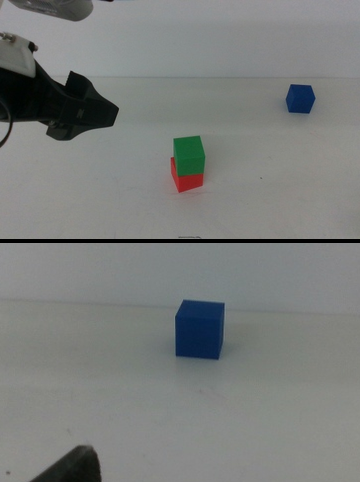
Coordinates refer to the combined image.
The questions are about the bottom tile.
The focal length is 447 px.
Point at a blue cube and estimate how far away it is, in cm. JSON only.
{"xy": [199, 328], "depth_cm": 48.8}
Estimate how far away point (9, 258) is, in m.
0.617
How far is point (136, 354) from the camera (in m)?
0.517
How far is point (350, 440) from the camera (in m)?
0.395
